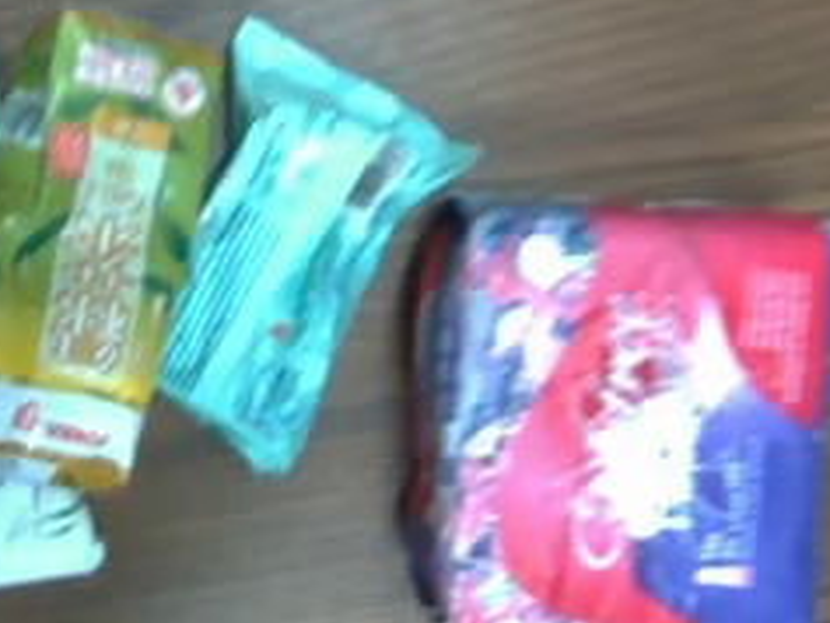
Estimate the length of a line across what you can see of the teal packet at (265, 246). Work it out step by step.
Physical size ~ 11.7 cm
Edge pixels: (175, 397), (364, 82)
Size in pixels = sqrt((364 - 175)**2 + (397 - 82)**2) = 367 px
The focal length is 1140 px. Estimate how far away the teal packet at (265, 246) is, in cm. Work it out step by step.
Distance from the camera = focal length * physical size / size in pixels = 1140 * 11.7 / 367 = 36.3 cm
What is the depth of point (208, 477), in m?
0.383
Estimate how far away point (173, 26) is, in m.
0.381
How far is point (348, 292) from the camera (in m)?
0.361
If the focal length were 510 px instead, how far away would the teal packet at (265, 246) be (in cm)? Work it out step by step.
Distance from the camera = focal length * physical size / size in pixels = 510 * 11.7 / 367 = 16.3 cm
